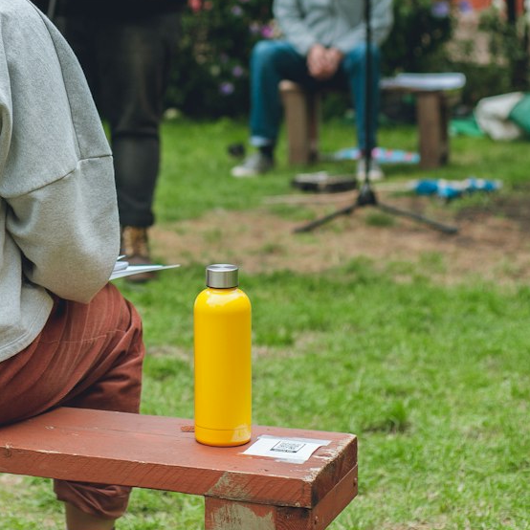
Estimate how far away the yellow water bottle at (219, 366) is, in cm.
235.4
